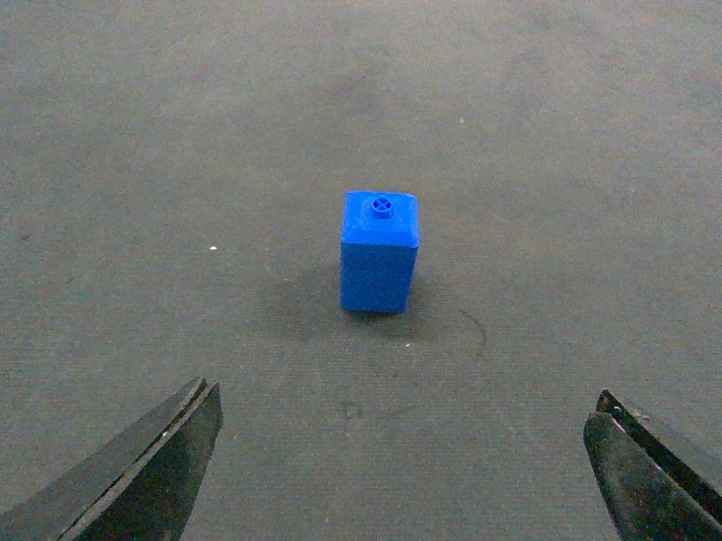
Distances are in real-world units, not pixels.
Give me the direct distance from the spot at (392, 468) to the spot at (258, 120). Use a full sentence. The estimated distance from the spot at (258, 120) to the spot at (392, 468) is 36.7 cm.
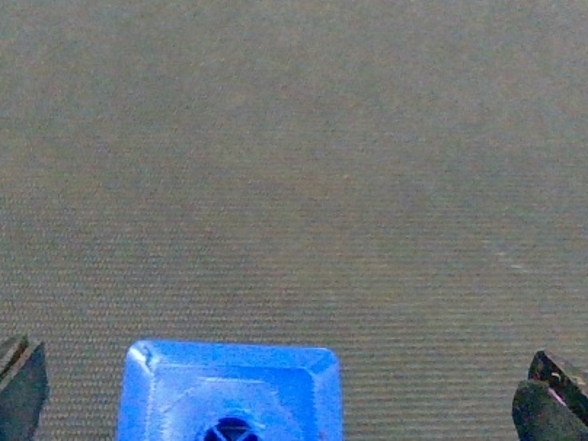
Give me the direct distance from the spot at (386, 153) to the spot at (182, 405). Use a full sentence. The estimated distance from the spot at (182, 405) to the spot at (386, 153) is 15.9 cm.
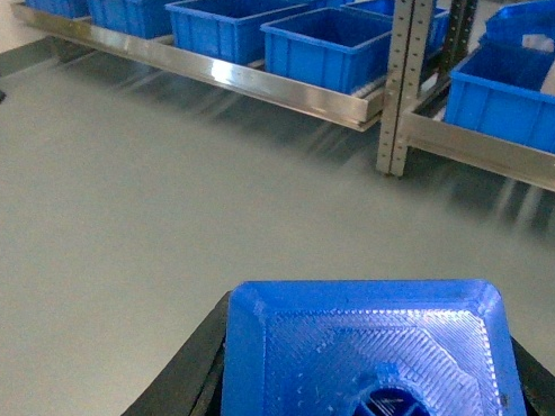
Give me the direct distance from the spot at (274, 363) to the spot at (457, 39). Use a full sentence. The estimated distance from the spot at (457, 39) to the spot at (274, 363) is 214.4 cm.
